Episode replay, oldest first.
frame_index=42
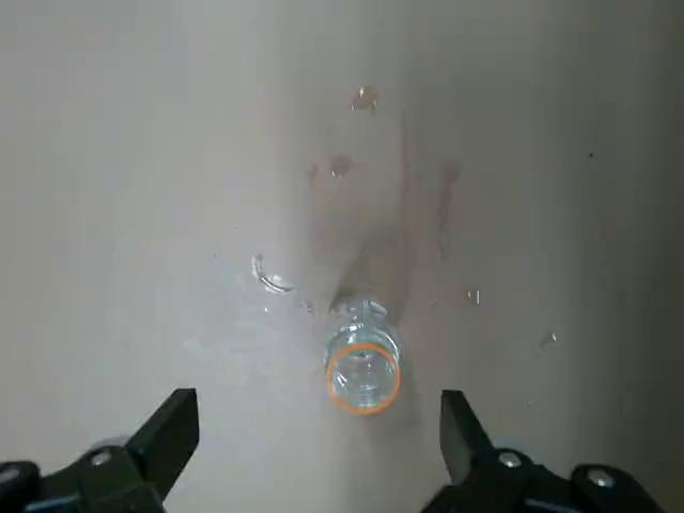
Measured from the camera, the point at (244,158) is 31.9 cm away.
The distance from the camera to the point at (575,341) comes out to 34.0 cm.
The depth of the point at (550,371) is 34.4 cm.
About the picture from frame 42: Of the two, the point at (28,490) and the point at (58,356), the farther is the point at (58,356).
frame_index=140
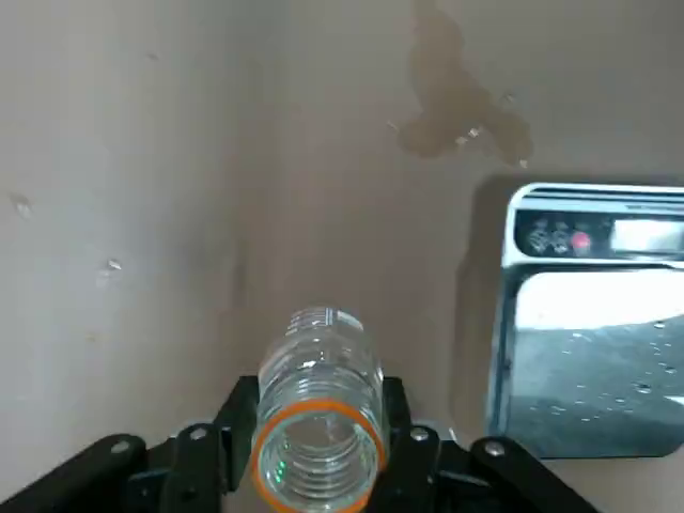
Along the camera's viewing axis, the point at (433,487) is 8.1 cm out.
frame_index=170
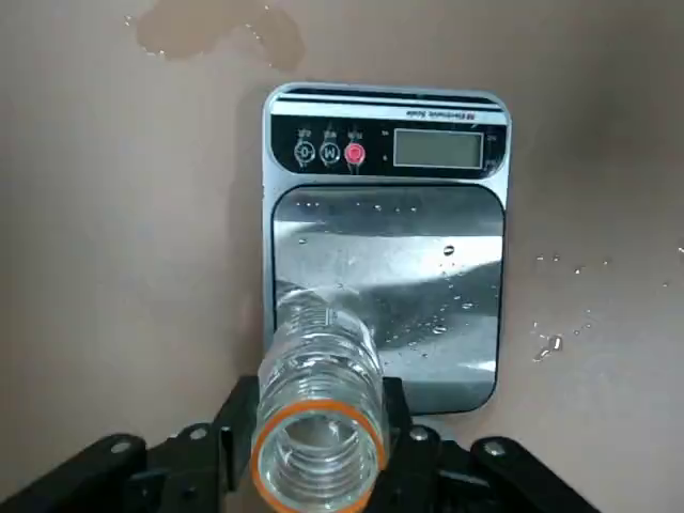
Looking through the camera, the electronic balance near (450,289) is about 24.4 cm away.
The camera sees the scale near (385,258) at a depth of 24.0 cm.
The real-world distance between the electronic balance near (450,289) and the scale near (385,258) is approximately 4.3 cm.
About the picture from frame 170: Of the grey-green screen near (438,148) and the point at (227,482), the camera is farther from the grey-green screen near (438,148).
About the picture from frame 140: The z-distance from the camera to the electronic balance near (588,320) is 28.3 cm.
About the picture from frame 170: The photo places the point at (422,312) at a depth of 24.5 cm.
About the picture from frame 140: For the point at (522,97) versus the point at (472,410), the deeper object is the point at (472,410).
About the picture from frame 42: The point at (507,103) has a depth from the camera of 31.4 cm.
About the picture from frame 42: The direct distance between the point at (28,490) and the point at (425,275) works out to 27.9 cm.
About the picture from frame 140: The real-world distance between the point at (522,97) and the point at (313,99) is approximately 14.4 cm.
